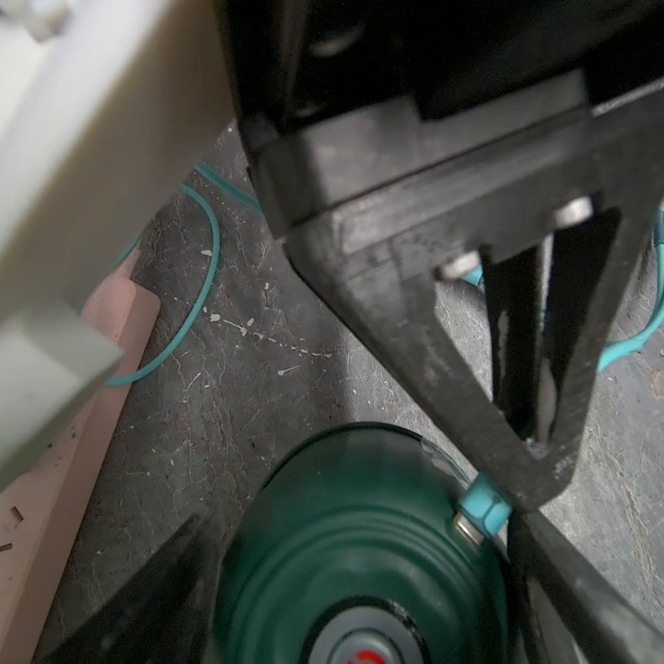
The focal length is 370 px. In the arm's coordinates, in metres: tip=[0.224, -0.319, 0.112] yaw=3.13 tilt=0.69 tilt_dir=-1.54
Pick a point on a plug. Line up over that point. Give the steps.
Plug: at (482, 509)
Where the gripper would land: (365, 527)
Gap right in the picture ≈ 0.027 m
Gap up in the picture ≈ 0.007 m
Picture right, in the arm's axes = (cos(yaw), sin(yaw)) = (cos(3.13), sin(3.13)) = (-1.000, 0.012)
Picture up, in the arm's axes = (-sin(yaw), cos(yaw)) = (-0.012, -1.000)
Move = gap right · picture right + gap up · picture up = 0.027 · (-1.000, 0.012) + 0.007 · (-0.012, -1.000) = (-0.027, -0.007) m
New position = tip + move = (0.224, -0.319) + (-0.027, -0.007) = (0.197, -0.326) m
Distance to move = √((-0.027)² + (-0.007)²) = 0.028 m
Lined up before moving (within 0.02 m)? 0.028 ≥ 0.02, so no
